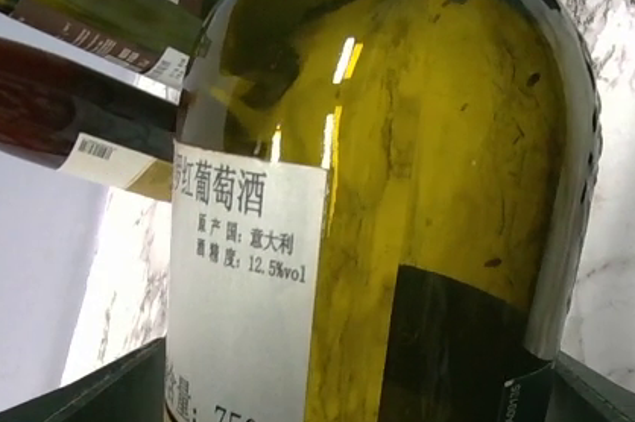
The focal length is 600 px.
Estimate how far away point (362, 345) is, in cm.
8.2
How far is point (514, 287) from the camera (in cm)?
8.6
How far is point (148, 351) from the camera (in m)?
0.134
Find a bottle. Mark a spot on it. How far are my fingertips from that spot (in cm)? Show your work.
Where the fingertips would meet: pixel (350, 354), depth ≈ 14.9 cm
Bottle: pixel (383, 164), depth ≈ 7.8 cm
Ahead = object depth − fingertip depth = 7.8 − 14.9 = -7.1 cm
Right of the fingertips ≈ 0.8 cm
Down from the fingertips ≈ -3.4 cm
Total distance = √(ahead² + right² + down²) = √((-7.1)² + 0.8² + (-3.4)²) = 7.9 cm
